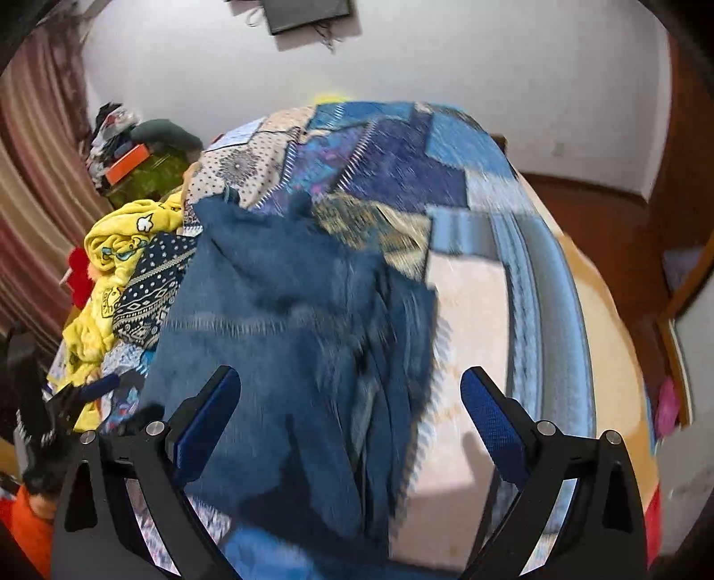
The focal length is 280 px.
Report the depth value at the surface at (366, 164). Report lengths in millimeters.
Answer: around 410 millimeters
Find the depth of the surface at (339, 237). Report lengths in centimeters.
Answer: around 31.7 centimeters
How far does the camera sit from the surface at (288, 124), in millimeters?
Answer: around 543 millimeters
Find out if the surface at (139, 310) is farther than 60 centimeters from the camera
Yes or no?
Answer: no
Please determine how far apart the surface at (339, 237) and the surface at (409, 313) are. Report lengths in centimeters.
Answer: around 14.0 centimeters
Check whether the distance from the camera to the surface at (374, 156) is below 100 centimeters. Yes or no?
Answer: yes
